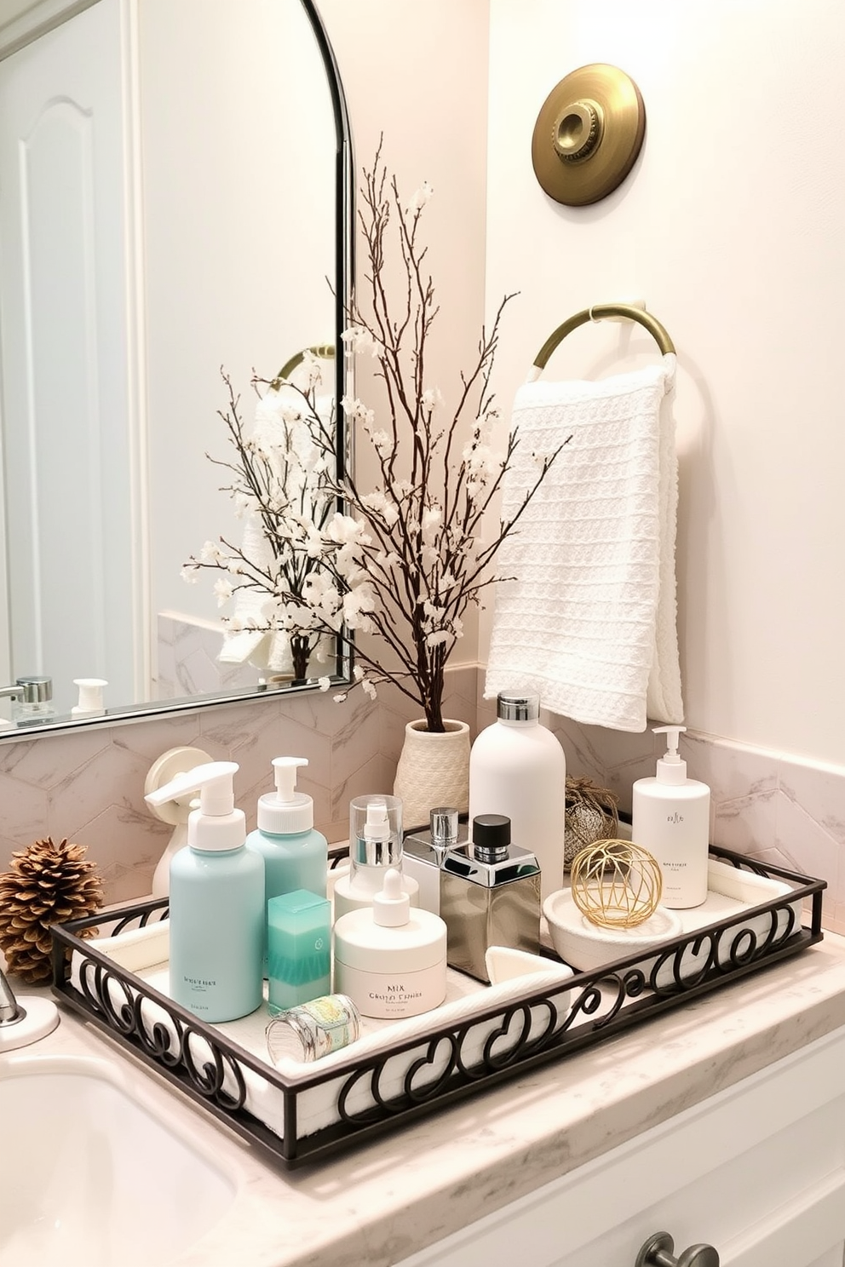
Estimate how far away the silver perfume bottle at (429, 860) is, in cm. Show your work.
Opposite edges: (452, 808), (420, 908)
Actual span ≈ 9.3 cm
Apparent span = √((452 − 420)² + (908 − 808)²) = 105 px
Focal length ≈ 1120 px
Distance from the camera = focal length × actual span / apparent span = 1120 × 9.3 / 105 = 99.2 cm
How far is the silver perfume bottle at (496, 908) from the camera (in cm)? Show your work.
Opposite edges: (486, 814), (486, 982)
Actual span ≈ 14.2 cm
Apparent span = 982 − 814 = 168 px
Distance from the camera = focal length × actual span / apparent span = 1120 × 14.2 / 168 = 94.7 cm
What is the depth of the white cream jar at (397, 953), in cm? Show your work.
Opposite edges: (391, 869), (391, 1019)
Actual span ≈ 11.4 cm
Apparent span = 1019 − 869 = 150 px
Distance from the camera = focal length × actual span / apparent span = 1120 × 11.4 / 150 = 85.1 cm
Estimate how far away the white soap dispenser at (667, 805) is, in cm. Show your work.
Opposite edges: (671, 726), (671, 909)
Actual span ≈ 17.8 cm
Apparent span = 909 − 726 = 183 px
Distance from the camera = focal length × actual span / apparent span = 1120 × 17.8 / 183 = 108.9 cm
